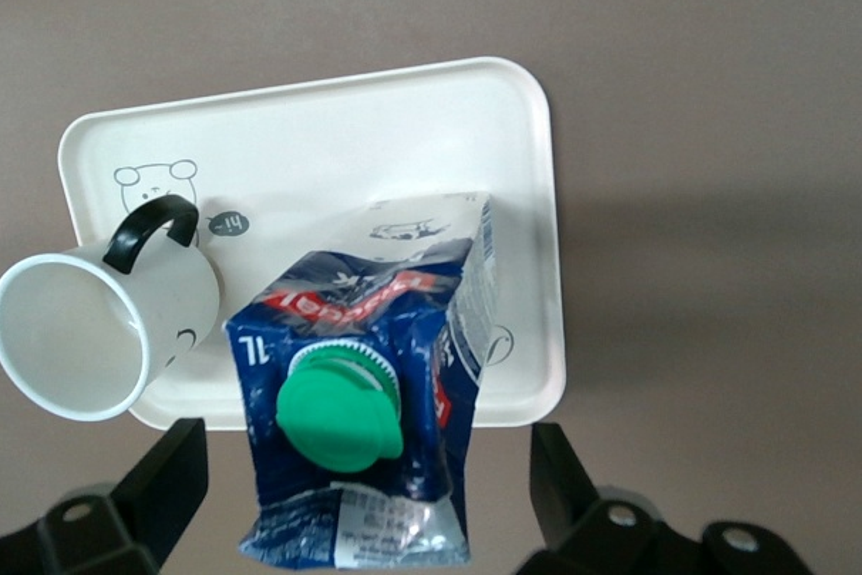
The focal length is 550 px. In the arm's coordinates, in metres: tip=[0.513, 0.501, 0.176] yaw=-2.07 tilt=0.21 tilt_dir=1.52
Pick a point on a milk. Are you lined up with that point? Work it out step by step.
Milk: pixel (364, 376)
Spot straight below the gripper: (374, 436)
Offset right in the picture ≈ 0.003 m
Offset up in the picture ≈ 0.029 m
Picture right, in the arm's axes = (cos(yaw), sin(yaw)) = (cos(-2.07), sin(-2.07)) = (-0.479, -0.878)
Picture up, in the arm's axes = (-sin(yaw), cos(yaw)) = (0.878, -0.479)
Move = offset right × picture right + offset up × picture up = 0.003 × (-0.479, -0.878) + 0.029 × (0.878, -0.479) = (0.024, -0.017) m
Target = tip + move = (0.513, 0.501) + (0.024, -0.017) = (0.537, 0.484) m
Distance to move = √(0.024² + (-0.017)²) = 0.029 m
Lined up (within 0.02 m)? 0.029 ≥ 0.02, so no
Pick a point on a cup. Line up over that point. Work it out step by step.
Cup: pixel (96, 326)
Spot straight below the gripper: (374, 436)
Offset right in the picture ≈ -0.217 m
Offset up in the picture ≈ -0.033 m (measured parallel to the ground, though from here the point appears above the landing spot)
Picture right, in the arm's axes = (cos(yaw), sin(yaw)) = (cos(-2.07), sin(-2.07)) = (-0.479, -0.878)
Picture up, in the arm's axes = (-sin(yaw), cos(yaw)) = (0.878, -0.479)
Move = offset right × picture right + offset up × picture up = -0.217 × (-0.479, -0.878) + (-0.033) × (0.878, -0.479) = (0.075, 0.206) m
Target = tip + move = (0.513, 0.501) + (0.075, 0.206) = (0.588, 0.707) m
Distance to move = √(0.075² + 0.206²) = 0.219 m
Lined up already (within 0.02 m)? 0.219 ≥ 0.02, so no
